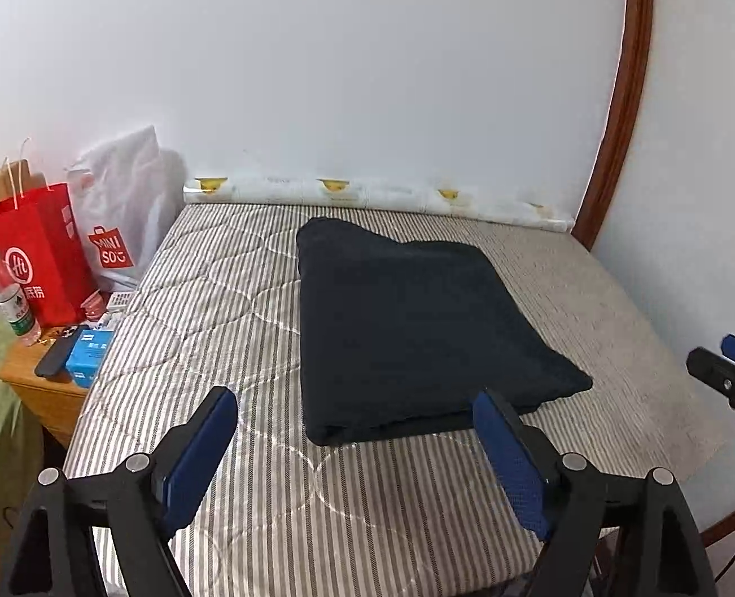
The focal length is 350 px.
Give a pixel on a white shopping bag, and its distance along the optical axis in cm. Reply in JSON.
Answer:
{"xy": [124, 211], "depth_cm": 52.6}

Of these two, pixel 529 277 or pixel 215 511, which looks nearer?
pixel 215 511

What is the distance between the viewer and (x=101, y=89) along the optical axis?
463 millimetres

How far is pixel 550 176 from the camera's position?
0.760 metres

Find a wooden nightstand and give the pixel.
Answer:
(39, 386)

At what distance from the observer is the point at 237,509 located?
0.230 meters

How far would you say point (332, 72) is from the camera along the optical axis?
56.1 cm

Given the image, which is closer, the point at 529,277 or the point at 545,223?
the point at 529,277

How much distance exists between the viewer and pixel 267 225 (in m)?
0.588

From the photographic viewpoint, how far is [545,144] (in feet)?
2.308

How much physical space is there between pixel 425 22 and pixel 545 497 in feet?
2.423

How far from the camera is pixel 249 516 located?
228 millimetres

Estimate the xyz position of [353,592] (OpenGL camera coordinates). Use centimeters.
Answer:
(-0.8, -22.0, -19.1)

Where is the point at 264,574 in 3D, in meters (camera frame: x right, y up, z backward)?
(-0.075, -0.208, -0.192)

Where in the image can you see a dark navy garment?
(412, 329)

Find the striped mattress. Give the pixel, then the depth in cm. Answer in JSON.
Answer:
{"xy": [226, 301], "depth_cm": 42.7}

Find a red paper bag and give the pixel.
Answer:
[39, 256]

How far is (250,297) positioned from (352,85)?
455 mm

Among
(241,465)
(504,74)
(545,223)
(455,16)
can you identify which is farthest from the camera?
(545,223)

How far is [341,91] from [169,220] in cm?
43.3

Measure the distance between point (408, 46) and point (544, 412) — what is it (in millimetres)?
662

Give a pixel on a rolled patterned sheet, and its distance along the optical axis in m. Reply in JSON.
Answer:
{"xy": [372, 194], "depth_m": 0.680}

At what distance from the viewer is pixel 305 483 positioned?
0.855 feet
